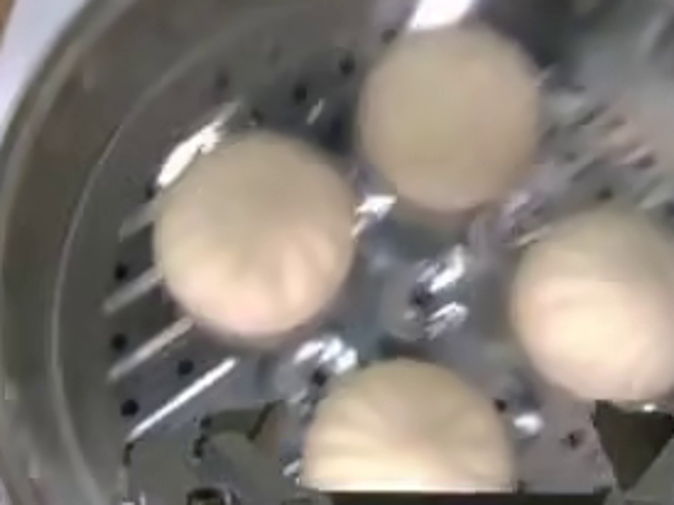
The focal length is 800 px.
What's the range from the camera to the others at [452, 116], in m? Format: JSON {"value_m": 0.304}
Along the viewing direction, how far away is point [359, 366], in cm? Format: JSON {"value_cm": 31.8}
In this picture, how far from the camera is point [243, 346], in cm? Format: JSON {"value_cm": 32.0}
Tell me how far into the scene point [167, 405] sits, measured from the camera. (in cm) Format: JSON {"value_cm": 31.5}
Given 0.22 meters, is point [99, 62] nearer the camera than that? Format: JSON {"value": false}
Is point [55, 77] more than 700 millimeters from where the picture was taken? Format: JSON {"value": false}
